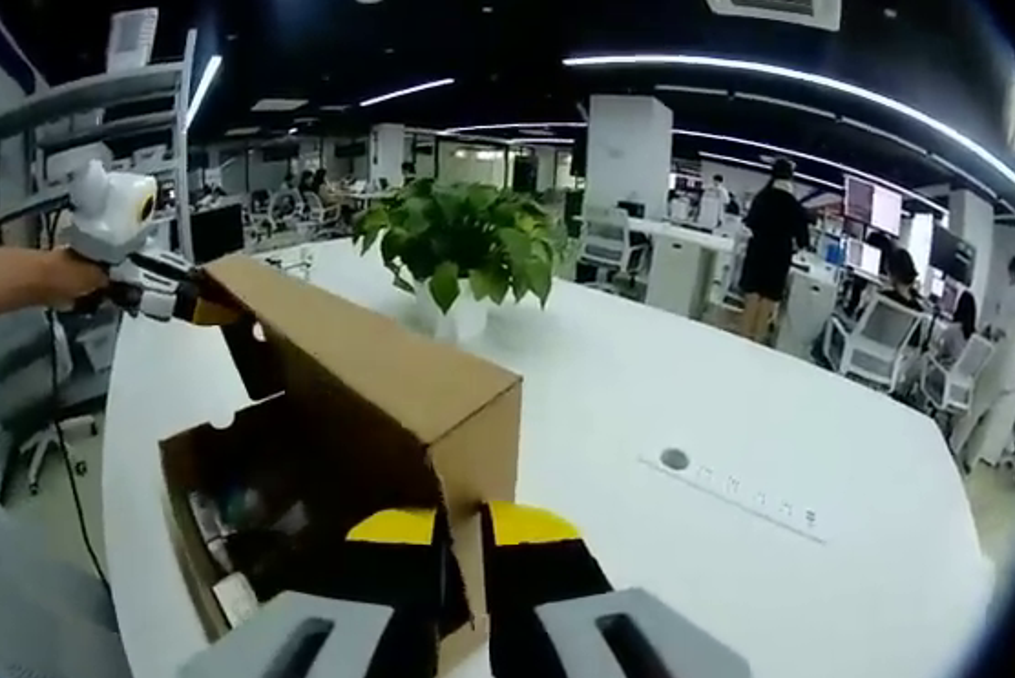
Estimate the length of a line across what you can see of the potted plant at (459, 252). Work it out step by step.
Real span ≈ 25.9 cm
Edge pixels: (414, 293), (523, 196)
Span in pixels = √((523 - 414)² + (293 - 196)²) = 146 px
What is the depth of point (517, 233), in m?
0.60
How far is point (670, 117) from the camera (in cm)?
460.3
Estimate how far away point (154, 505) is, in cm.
29.4
